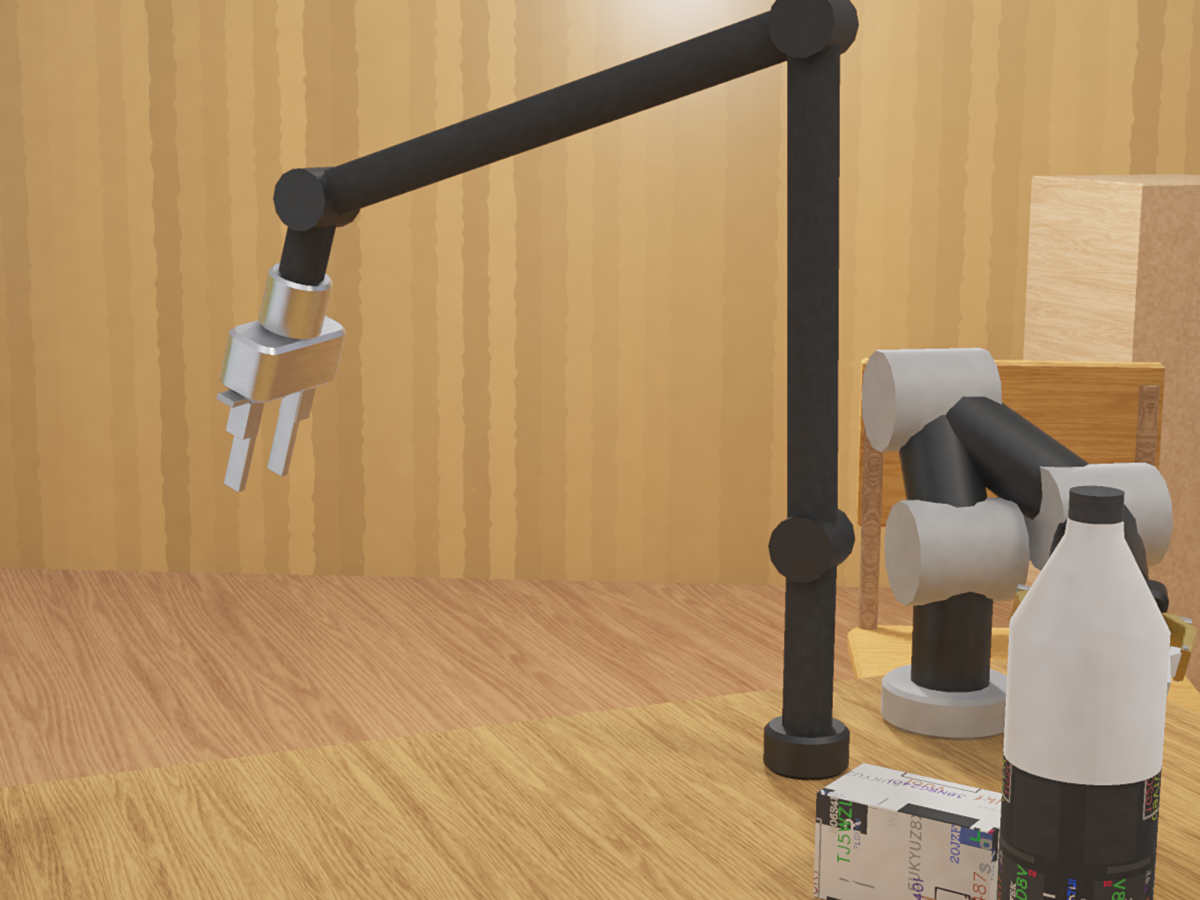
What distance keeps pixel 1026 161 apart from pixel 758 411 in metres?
0.883

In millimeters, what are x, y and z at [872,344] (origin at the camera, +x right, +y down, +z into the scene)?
(670, -259, 4688)

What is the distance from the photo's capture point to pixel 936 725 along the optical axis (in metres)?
1.585

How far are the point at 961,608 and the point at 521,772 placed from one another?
39.2 cm

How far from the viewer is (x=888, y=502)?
8.926 feet

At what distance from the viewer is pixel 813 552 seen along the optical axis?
1458mm

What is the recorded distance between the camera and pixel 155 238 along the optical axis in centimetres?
474.7

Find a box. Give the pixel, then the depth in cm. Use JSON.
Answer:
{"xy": [905, 838], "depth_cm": 122.9}

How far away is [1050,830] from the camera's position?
106.2 centimetres

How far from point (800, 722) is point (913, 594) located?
163mm

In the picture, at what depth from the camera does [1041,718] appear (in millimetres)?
1057

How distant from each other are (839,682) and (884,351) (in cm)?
31.4

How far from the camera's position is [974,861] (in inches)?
47.37

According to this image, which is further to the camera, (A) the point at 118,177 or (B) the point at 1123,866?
(A) the point at 118,177

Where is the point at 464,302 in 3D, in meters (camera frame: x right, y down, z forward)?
(-0.336, -0.366, 4.730)

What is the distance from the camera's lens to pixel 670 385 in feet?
15.540

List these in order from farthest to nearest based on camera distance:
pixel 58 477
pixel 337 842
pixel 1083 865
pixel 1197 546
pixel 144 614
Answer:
pixel 58 477, pixel 144 614, pixel 1197 546, pixel 337 842, pixel 1083 865

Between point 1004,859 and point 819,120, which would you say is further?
point 819,120
